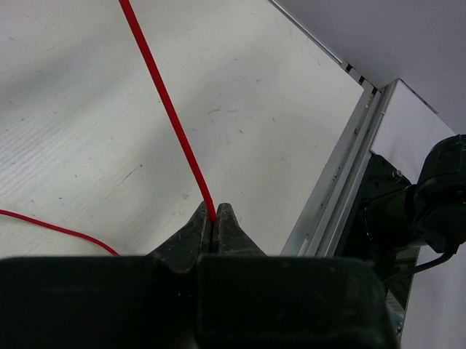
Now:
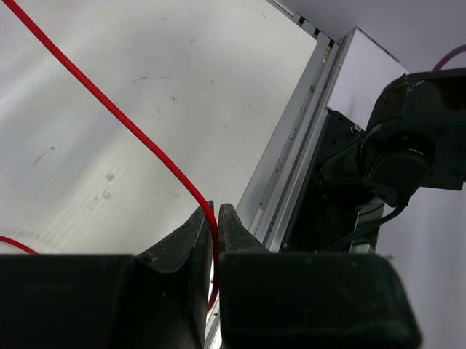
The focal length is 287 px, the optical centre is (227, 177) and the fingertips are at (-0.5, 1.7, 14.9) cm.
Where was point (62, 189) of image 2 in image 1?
[146, 202]
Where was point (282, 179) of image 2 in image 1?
[326, 214]
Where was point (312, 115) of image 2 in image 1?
[356, 156]
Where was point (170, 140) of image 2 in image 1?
[236, 169]
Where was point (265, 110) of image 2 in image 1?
[317, 148]
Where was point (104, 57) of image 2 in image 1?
[185, 89]
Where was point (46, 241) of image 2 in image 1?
[129, 246]
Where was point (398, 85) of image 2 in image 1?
[453, 144]
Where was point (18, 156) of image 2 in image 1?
[114, 170]
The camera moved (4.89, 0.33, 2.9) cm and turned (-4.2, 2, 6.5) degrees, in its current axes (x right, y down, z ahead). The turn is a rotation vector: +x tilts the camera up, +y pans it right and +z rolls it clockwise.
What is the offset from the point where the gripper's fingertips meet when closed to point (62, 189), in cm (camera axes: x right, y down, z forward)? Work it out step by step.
Same point in image 1: (146, 202)
Lens distortion: small
With the camera's turn undone = (146, 202) rotated by (4.2, -2, -6.5) degrees = (138, 191)
Shift in x = 138 - 62 = 76 px
Pixels from centre = 138 - 227 = -89 px
Depth = (focal length * move right - pixels from centre * move ahead) / shift = (287 * 4.89 - (-89) * 2.9) / 76 = (1403.43 - (-258.1)) / 76 = 1661.53 / 76 = 21.9 cm
Right of the camera: about -12.8 cm
Down from the camera: about 0.9 cm
Offset = (right, down, depth) - fingertips = (-12.8, 0.9, 21.9) - (-0.5, 1.7, 14.9) = (-12.3, -0.8, 7.0) cm
Is that point where the fingertips would close? no
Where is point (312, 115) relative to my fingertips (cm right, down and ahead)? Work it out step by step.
Same point in image 1: (356, 156)
Lens distortion: small
With the camera's turn undone = (356, 156) rotated by (4.2, -2, -6.5) degrees = (341, 121)
Shift in x = 341 - 312 = 29 px
Pixels from centre = 341 - 227 = 114 px
Depth = (focal length * move right - pixels from centre * move ahead) / shift = (287 * 4.89 - 114 * 2.9) / 29 = (1403.43 - 330.6) / 29 = 1072.83 / 29 = 37.0 cm
Right of the camera = (x - centre x) * depth / focal length = (312 - 227) * 37.0 / 287 = 11.0 cm
Down from the camera = (y - centre y) * depth / focal length = (115 - 177) * 37.0 / 287 = -8.0 cm
Offset = (right, down, depth) - fingertips = (11.0, -8.0, 37.0) - (-0.5, 1.7, 14.9) = (11.5, -9.7, 22.1) cm
Is that point where the fingertips would close? no
